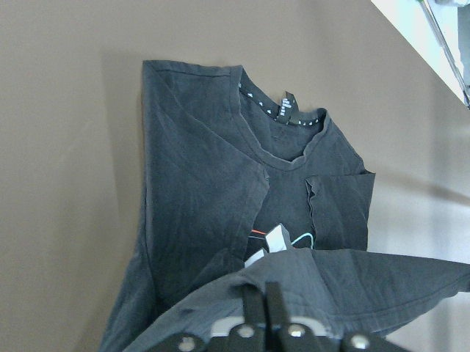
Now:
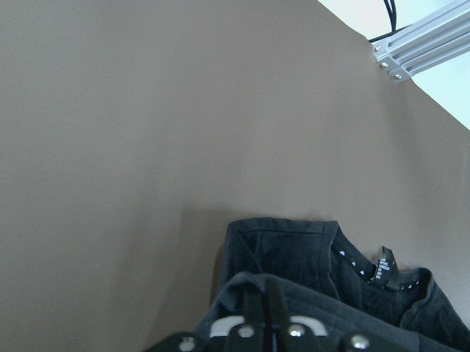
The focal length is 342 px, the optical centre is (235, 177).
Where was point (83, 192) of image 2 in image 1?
out of view
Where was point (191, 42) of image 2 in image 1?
out of view
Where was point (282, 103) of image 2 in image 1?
out of view
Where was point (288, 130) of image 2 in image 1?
out of view
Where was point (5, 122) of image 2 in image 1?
out of view
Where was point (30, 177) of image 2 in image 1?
out of view
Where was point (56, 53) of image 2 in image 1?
out of view
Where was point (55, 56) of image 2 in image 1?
out of view
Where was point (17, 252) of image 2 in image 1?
out of view
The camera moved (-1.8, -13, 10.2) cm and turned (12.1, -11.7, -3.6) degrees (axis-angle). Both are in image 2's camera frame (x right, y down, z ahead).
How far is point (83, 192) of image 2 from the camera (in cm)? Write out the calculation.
In image 1: out of view, so can't triangulate
Estimated depth ≈ 25.2 cm
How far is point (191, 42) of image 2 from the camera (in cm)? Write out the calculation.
In image 1: out of view, so can't triangulate
Estimated depth ≈ 34.2 cm
